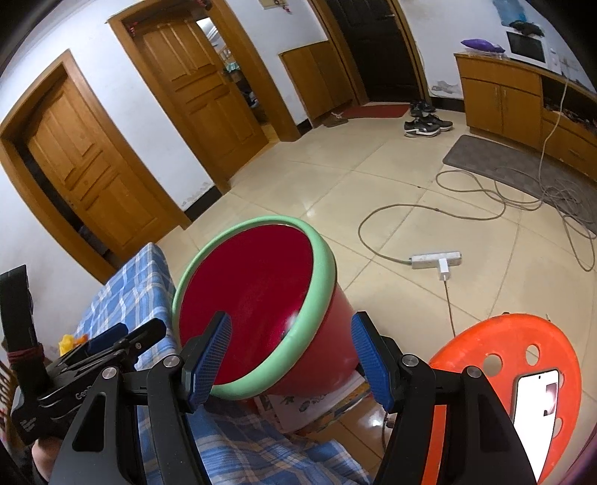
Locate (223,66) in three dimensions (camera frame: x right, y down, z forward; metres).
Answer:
(-0.712, -1.929, 1.682)

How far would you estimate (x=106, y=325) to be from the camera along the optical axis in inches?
12.70

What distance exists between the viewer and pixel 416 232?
826mm

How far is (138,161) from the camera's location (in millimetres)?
1343

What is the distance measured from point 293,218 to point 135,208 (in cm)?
201.6

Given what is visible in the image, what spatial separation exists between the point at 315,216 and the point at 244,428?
3.466 feet

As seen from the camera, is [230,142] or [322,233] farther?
[230,142]

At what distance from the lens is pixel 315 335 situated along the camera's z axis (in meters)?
0.18

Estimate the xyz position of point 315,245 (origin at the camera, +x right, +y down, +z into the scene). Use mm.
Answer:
(22, -10, 229)

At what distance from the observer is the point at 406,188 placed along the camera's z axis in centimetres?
101.3

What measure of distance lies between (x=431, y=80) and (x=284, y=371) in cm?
236.7

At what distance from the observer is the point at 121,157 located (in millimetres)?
1368

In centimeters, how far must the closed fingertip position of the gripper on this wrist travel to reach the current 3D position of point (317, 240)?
12.0

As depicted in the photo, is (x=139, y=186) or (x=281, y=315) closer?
(x=281, y=315)

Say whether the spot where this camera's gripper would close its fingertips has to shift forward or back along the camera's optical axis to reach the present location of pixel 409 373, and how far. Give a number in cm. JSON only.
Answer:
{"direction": "back", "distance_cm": 6.5}

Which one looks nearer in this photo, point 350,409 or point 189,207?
point 350,409

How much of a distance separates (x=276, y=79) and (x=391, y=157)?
1.34 m

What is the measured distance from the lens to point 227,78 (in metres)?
1.77

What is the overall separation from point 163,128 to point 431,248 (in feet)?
6.10

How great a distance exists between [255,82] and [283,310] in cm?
216.7

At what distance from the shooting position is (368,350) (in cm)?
8.6

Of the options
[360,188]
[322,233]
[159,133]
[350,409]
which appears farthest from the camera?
[159,133]

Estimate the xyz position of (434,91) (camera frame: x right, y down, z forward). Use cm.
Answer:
(128.1, -148.4, 139.4)

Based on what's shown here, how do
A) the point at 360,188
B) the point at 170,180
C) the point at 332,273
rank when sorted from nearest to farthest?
1. the point at 332,273
2. the point at 360,188
3. the point at 170,180

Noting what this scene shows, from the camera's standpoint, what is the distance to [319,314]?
0.606ft

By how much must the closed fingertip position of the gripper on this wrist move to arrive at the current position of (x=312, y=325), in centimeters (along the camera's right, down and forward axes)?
(1.4, 2.0, 5.1)

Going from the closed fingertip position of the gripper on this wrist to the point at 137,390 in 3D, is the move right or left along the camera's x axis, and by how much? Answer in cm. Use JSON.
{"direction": "left", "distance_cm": 5.5}
